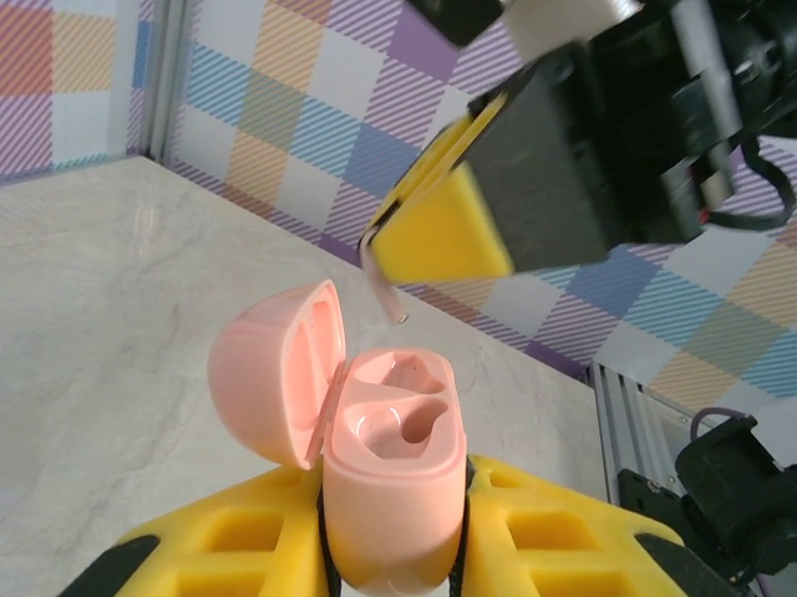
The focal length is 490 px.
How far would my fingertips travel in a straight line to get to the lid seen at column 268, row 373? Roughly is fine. 4 centimetres.
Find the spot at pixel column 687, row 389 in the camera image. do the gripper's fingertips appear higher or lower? Lower.
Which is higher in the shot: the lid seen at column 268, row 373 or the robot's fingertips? The lid seen at column 268, row 373.
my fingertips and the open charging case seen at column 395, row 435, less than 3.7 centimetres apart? Yes.
